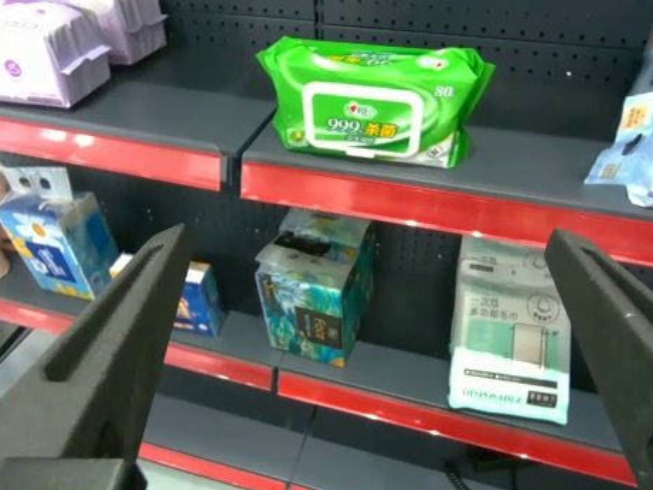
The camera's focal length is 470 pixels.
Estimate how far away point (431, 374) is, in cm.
74.8
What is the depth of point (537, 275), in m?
0.74
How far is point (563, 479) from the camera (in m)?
0.95
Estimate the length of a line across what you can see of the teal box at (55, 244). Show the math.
True size: about 15.7 cm
Edge pixels: (25, 262), (102, 217)
Apparent size = sqrt((102 - 25)^2 + (262 - 217)^2) = 89 px
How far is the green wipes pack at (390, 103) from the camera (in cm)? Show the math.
True size: about 18.4 cm
Edge pixels: (278, 96), (472, 109)
Apparent size = sqrt((472 - 278)^2 + (109 - 96)^2) = 194 px
Distance = focal length * true size / apparent size = 470 * 18.4 / 194 = 44.6 cm
